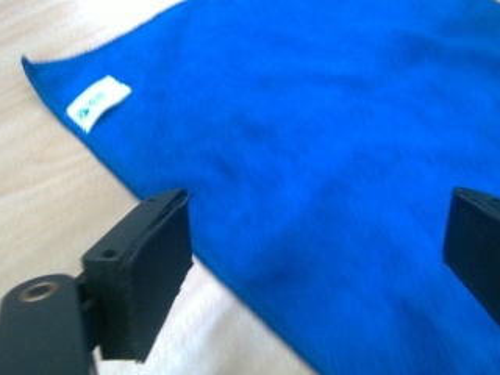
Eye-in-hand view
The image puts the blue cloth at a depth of twenty centimetres.
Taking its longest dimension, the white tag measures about three centimetres.
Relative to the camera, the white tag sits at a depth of twenty centimetres.
